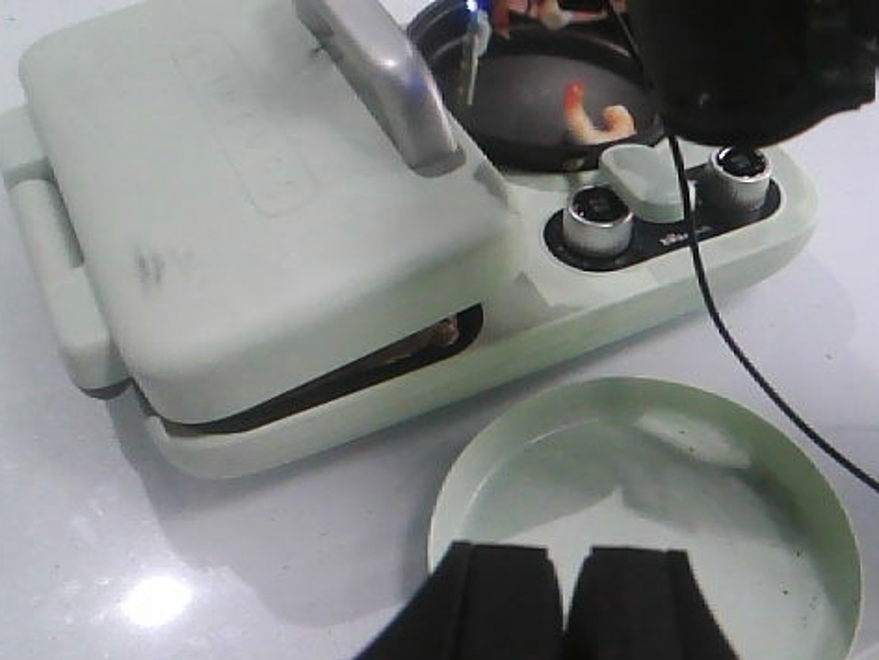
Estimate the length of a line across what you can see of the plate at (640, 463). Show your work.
Real size ≈ 18.1 cm
Opposite edges: (476, 437), (859, 605)
Size in pixels = √((859 − 476)² + (605 − 437)²) = 418 px
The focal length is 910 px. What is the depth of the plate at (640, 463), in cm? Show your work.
Depth = focal length × real size / size in pixels = 910 × 18.1 / 418 = 39.4 cm
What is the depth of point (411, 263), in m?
0.355
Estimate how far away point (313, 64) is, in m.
0.422
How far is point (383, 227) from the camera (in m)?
0.361
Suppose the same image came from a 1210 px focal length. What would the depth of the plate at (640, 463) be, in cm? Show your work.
Depth = focal length × real size / size in pixels = 1210 × 18.1 / 418 = 52.4 cm
